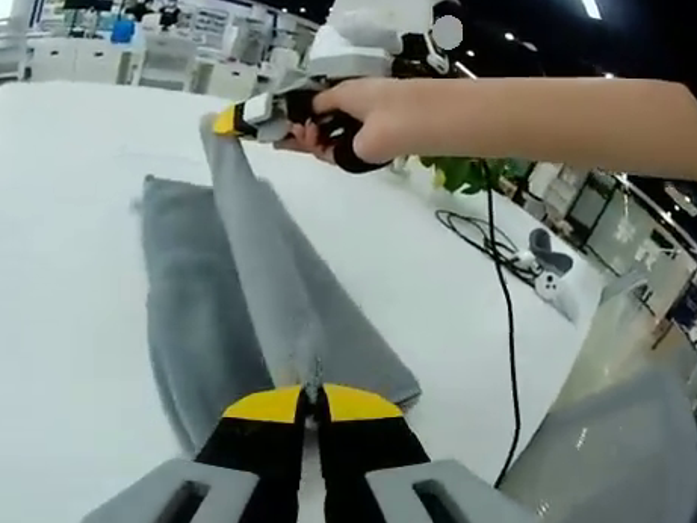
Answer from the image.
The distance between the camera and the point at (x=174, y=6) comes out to 3885 mm.
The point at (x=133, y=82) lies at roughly 1853 mm from the camera.
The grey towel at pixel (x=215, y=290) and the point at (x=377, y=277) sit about 207 mm from each other.
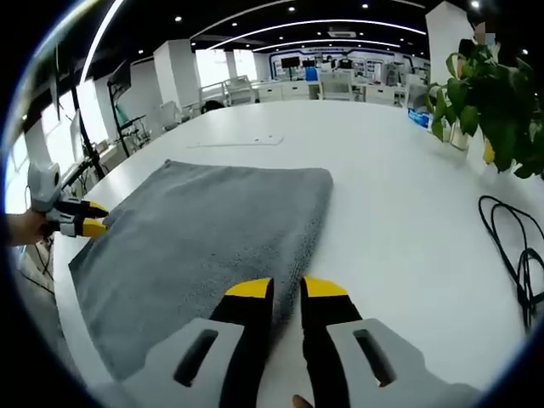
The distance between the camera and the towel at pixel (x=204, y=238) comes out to 189 mm.
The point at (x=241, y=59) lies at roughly 5019 mm from the camera.
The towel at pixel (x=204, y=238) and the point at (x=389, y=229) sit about 205 mm from each other.
